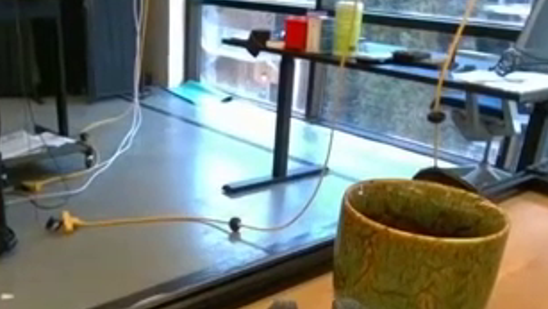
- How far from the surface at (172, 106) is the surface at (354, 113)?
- 1.806 m.
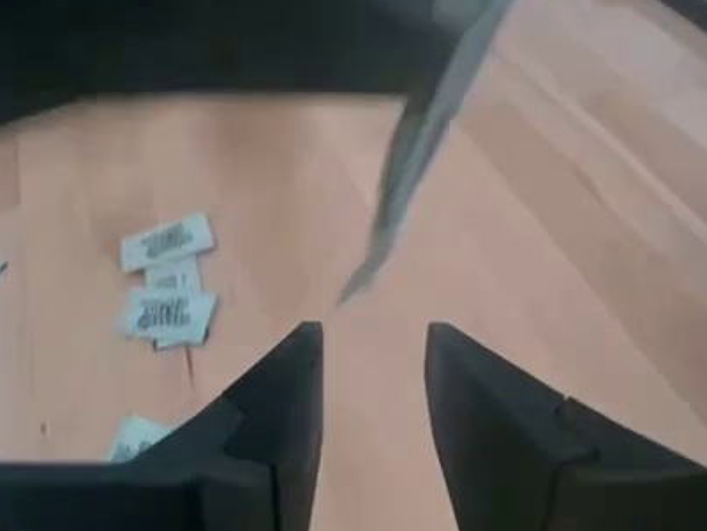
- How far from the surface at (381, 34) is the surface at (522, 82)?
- 0.430 m.
